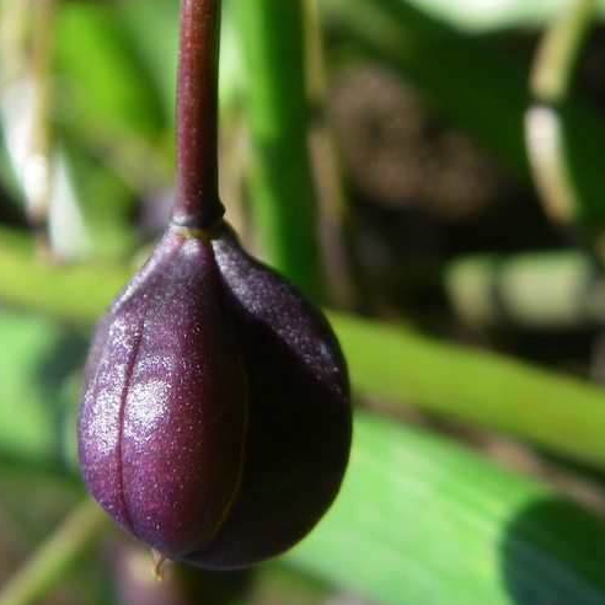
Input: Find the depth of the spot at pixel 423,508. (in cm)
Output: approx. 6.7 centimetres
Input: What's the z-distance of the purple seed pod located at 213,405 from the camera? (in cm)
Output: approx. 5.1 centimetres
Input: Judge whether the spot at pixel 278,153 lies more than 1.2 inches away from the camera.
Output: yes
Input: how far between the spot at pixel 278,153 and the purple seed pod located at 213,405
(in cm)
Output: approx. 1.7 centimetres
